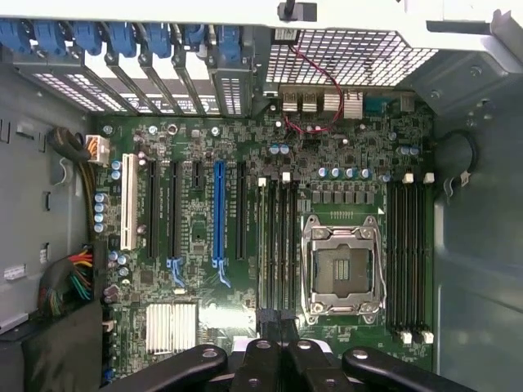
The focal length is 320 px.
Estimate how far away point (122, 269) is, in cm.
29.9
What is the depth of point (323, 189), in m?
0.311
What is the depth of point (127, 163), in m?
0.291
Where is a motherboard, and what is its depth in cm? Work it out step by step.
Location: (227, 220)
Opposite edges: (108, 243), (432, 236)
Apparent span = sqrt((432 - 108)**2 + (243 - 236)**2) = 324 px
Physical span ~ 31.0 cm
Distance from the camera = focal length * physical span / apparent span = 320 * 31.0 / 324 = 30.6 cm
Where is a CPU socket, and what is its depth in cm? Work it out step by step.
Location: (341, 269)
Opposite edges: (343, 226), (343, 314)
Apparent span = 314 - 226 = 88 px
Physical span ~ 8.4 cm
Distance from the camera = focal length * physical span / apparent span = 320 * 8.4 / 88 = 30.5 cm
